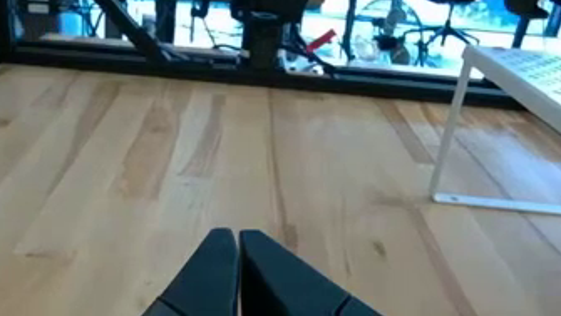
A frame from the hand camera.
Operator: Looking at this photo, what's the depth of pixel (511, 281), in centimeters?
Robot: ~40.7 cm
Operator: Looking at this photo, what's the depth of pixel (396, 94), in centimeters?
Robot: ~76.7 cm
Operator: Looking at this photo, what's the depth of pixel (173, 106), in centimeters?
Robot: ~64.1 cm
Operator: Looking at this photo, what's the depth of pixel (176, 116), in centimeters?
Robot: ~61.4 cm
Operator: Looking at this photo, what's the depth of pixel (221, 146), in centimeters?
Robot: ~55.2 cm
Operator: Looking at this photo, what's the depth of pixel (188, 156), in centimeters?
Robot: ~52.1 cm
